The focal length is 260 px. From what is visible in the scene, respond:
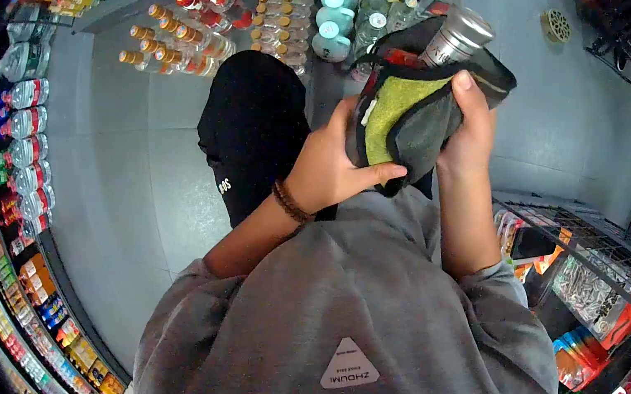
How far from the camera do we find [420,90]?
14.7 cm

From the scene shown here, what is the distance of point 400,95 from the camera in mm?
154

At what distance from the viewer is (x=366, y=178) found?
0.829ft

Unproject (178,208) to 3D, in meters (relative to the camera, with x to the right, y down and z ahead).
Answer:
(-0.520, 0.043, 0.863)

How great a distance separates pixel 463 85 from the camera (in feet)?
0.48

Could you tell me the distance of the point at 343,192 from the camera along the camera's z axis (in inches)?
10.25

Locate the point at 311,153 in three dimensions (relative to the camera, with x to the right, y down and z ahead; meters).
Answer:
(-0.004, -0.045, 0.262)

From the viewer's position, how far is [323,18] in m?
0.51

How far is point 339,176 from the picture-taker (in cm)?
25.5

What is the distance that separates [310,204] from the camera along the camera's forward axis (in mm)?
270

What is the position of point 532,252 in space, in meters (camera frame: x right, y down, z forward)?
(0.566, 0.154, 0.480)

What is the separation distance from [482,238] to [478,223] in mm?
26

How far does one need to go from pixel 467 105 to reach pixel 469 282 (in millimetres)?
226

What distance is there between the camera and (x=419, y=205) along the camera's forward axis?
436mm

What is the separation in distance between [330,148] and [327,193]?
0.05m
